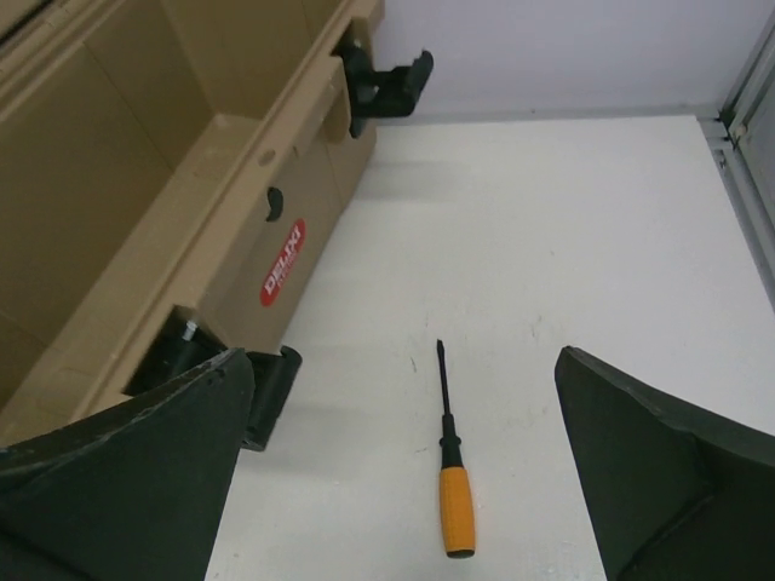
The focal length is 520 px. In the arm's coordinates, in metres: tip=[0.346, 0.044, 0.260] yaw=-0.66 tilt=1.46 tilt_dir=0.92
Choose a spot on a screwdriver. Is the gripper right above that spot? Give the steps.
Screwdriver: at (454, 490)
Going straight down, the gripper lands at: (439, 516)
Error right in the picture ≈ 0.011 m
Error up in the picture ≈ 0.015 m
Picture right, in the arm's axes = (cos(yaw), sin(yaw)) = (cos(-0.66), sin(-0.66)) = (0.790, -0.613)
Picture up, in the arm's axes = (-sin(yaw), cos(yaw)) = (0.613, 0.790)
Move = error right · picture right + error up · picture up = 0.011 · (0.790, -0.613) + 0.015 · (0.613, 0.790) = (0.018, 0.005) m
Target = tip + move = (0.346, 0.044) + (0.018, 0.005) = (0.364, 0.049) m
Length of the move = √(0.018² + 0.005²) = 0.019 m
Lined up (within 0.02 m)? 0.019 < 0.02, so yes
